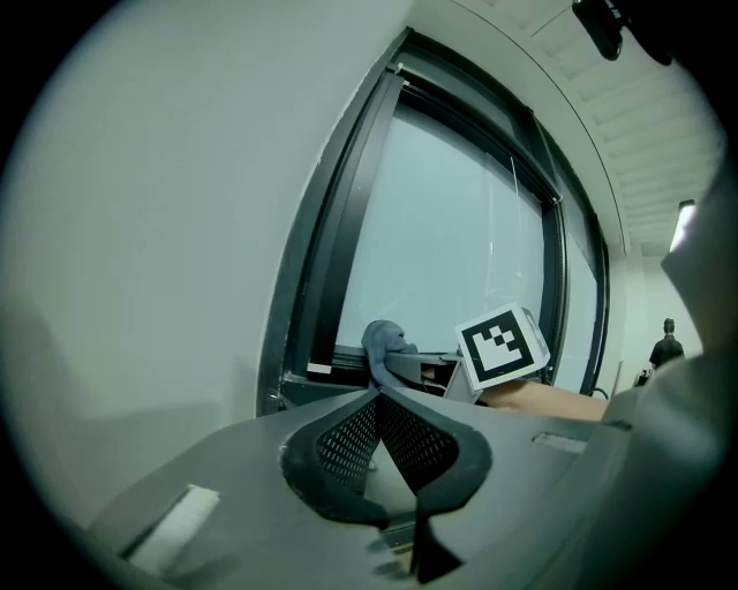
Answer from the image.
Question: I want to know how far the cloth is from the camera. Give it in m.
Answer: 0.26 m

